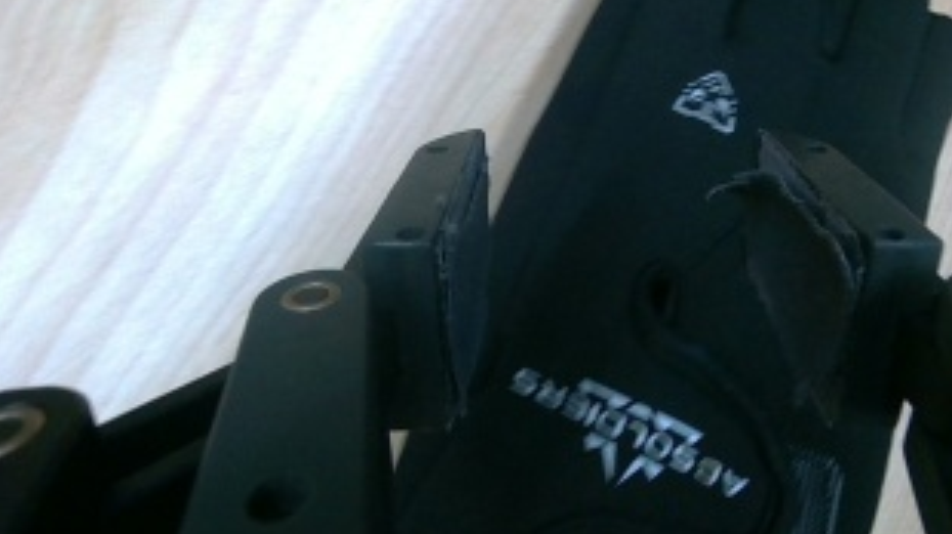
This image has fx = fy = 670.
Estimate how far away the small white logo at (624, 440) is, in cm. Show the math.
Real size: about 1.8 cm
Opposite edges: (607, 479), (642, 404)
Size in the image = sqrt((642 - 607)^2 + (479 - 404)^2) = 83 px
Depth = focal length * real size / size in the image = 670 * 1.8 / 83 = 14.5 cm
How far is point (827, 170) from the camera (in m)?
0.096
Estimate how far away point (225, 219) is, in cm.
16.4
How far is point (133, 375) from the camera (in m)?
0.153
